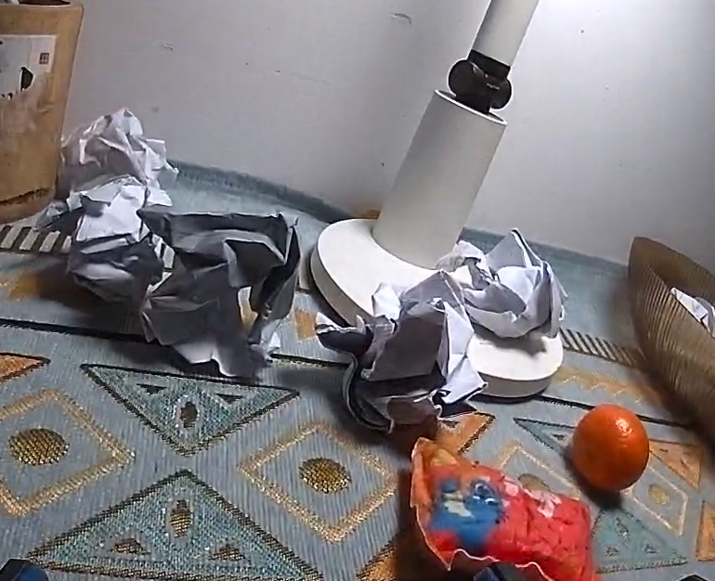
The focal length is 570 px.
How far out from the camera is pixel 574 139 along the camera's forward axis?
0.418 metres

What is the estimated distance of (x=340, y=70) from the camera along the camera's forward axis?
13.99 inches

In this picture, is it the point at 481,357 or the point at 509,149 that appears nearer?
the point at 481,357

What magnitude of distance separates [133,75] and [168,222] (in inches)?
7.22

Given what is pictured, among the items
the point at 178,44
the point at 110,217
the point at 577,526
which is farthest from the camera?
the point at 178,44

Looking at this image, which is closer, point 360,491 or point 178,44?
point 360,491

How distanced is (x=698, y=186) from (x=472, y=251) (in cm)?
32.0

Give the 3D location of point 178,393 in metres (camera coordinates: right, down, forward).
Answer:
(-0.067, 0.038, 0.204)

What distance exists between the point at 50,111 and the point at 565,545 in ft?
1.016

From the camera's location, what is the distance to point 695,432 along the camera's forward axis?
1.177ft

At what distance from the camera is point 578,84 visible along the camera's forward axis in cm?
39.4

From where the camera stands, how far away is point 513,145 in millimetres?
411

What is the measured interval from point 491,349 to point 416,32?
0.211m

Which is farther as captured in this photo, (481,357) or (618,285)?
(618,285)

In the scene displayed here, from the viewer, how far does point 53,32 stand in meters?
0.234

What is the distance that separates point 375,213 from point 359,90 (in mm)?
89

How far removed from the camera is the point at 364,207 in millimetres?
407

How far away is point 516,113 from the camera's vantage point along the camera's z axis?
1.307 feet

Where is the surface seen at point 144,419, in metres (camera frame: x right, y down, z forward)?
(-0.074, 0.044, 0.186)

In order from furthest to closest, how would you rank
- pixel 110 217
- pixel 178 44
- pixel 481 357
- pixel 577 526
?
pixel 178 44
pixel 481 357
pixel 110 217
pixel 577 526

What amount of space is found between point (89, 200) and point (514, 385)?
0.216 m

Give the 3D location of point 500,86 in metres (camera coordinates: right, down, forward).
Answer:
(0.084, -0.118, 0.308)

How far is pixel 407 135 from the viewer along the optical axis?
0.388 meters
